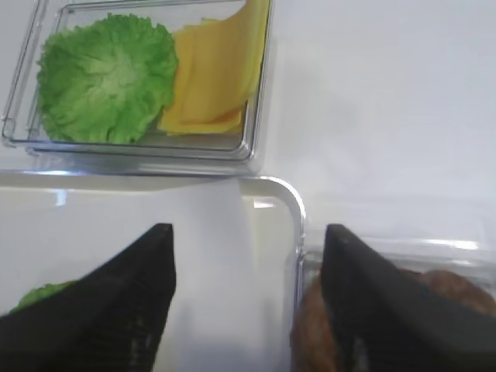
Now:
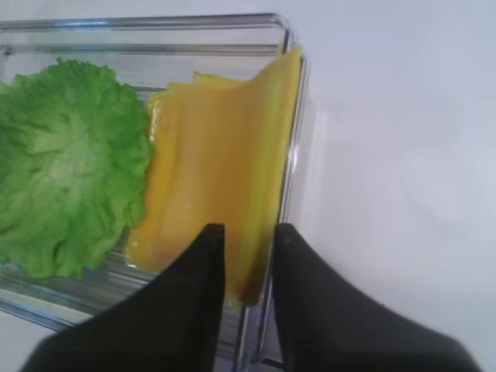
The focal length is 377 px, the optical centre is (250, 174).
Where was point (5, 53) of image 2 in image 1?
[68, 11]
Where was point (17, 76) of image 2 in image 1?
[77, 26]
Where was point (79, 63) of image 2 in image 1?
[123, 16]
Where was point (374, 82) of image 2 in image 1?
[312, 26]
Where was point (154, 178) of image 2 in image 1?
[178, 78]
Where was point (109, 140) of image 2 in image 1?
[146, 60]
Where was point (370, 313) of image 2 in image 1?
on the gripper
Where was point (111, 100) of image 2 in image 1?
[147, 36]
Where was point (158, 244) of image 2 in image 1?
[183, 115]
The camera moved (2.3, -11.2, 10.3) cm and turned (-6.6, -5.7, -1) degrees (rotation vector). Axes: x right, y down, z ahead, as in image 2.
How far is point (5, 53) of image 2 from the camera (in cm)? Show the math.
Same point in image 1: (68, 11)
Lens distortion: small
With the camera's turn undone = (68, 11) rotated by (6.6, 5.7, 1) degrees = (107, -38)
Shift in x = 107 − 5 = 102 px
Pixels from centre = 107 − 250 = -143 px
Depth = (focal length × move right − pixels from centre × move ahead) / shift = (377 × 2.3 − (-143) × 10.3) / 102 = (867.1 − (-1472.9)) / 102 = 2340 / 102 = 22.9 cm
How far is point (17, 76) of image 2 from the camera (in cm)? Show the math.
Same point in image 1: (77, 26)
Lens distortion: small
With the camera's turn undone = (77, 26) rotated by (6.6, 5.7, 1) degrees = (116, -22)
Shift in x = 116 − 17 = 99 px
Pixels from centre = 116 − 250 = -134 px
Depth = (focal length × move right − pixels from centre × move ahead) / shift = (377 × 2.3 − (-134) × 10.3) / 99 = (867.1 − (-1380.2)) / 99 = 2247.3 / 99 = 22.7 cm
